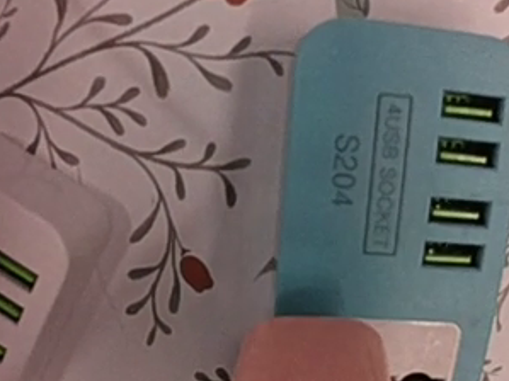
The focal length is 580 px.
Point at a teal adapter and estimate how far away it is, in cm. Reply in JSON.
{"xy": [407, 116], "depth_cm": 11.2}
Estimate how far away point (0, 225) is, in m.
0.114
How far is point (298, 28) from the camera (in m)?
0.137
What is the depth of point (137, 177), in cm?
14.3
